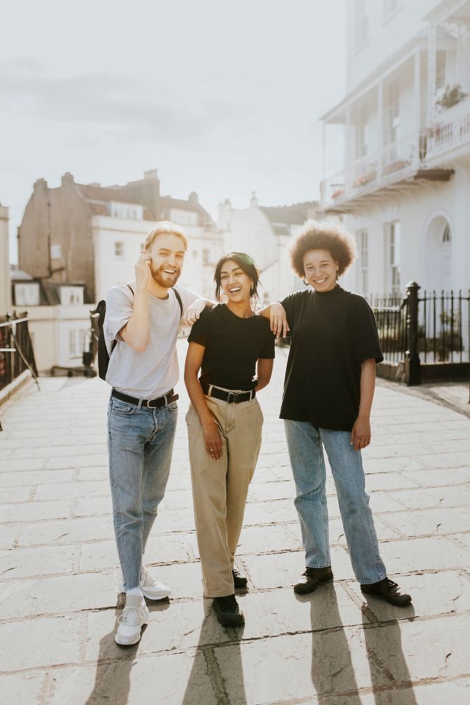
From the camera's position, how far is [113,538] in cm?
407

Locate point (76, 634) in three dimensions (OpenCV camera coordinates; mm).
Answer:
(-703, 1251, 2895)

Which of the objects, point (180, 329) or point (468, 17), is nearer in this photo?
point (180, 329)

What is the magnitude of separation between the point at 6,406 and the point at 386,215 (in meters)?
13.2

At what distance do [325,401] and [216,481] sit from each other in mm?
666

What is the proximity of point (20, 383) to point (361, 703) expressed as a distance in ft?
31.8

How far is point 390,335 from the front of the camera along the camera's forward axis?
13477 millimetres

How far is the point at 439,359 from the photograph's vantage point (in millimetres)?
12422

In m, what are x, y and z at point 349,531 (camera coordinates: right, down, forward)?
(0.57, 0.89, 3.23)

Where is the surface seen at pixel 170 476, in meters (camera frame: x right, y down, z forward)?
(-0.55, 1.06, 5.56)

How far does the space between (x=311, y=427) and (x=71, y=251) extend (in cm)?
4179

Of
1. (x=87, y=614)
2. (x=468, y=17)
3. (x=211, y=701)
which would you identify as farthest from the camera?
(x=468, y=17)

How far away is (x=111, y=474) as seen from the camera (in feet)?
9.84

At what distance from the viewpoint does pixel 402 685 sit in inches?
98.6

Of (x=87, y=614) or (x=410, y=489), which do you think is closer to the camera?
(x=87, y=614)

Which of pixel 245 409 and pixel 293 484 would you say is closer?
pixel 245 409

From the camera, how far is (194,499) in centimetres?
316

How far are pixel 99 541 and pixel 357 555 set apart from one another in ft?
5.42

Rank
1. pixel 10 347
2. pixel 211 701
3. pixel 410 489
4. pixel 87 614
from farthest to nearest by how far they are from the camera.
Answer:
1. pixel 10 347
2. pixel 410 489
3. pixel 87 614
4. pixel 211 701

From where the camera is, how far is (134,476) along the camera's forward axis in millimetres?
2984

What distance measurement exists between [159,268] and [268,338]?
25.9 inches

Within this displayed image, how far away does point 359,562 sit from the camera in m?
3.22

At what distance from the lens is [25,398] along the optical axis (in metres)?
10.3
